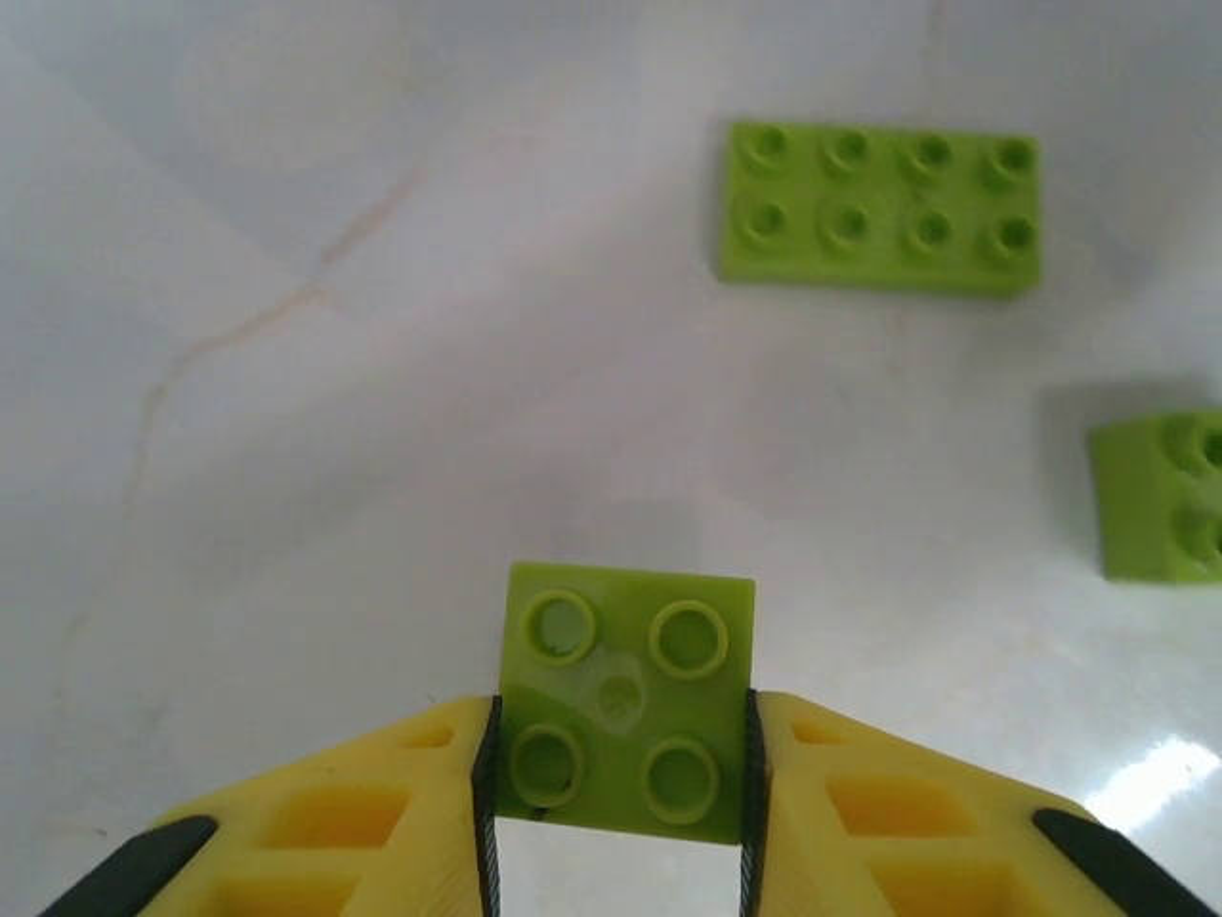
(1) If I'm looking through this camera, how far away is the lime brick?
[A] 90 mm [B] 40 mm [C] 27 mm [D] 60 mm
Solution: [A] 90 mm
(2) Edge to edge, how wide is the lime brick?
[A] 56 mm [B] 30 mm
Solution: [B] 30 mm
